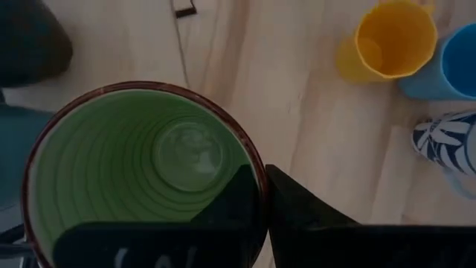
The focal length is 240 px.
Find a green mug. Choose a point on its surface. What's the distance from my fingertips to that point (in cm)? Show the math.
Where the fingertips would meet: pixel (261, 178), depth ≈ 11.0 cm
Green mug: pixel (141, 151), depth ≈ 15.3 cm
Forward = object depth − fingertip depth = 15.3 − 11.0 = 4.3 cm
Right of the fingertips ≈ -7.2 cm
Down from the fingertips ≈ -0.9 cm
Straight-line distance = √(forward² + right² + down²) = √(4.3² + (-7.2)² + (-0.9)²) = 8.4 cm
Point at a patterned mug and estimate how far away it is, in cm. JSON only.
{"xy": [443, 136], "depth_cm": 29.0}
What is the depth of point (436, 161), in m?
0.318
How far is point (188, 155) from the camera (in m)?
0.168
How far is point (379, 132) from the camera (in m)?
0.367
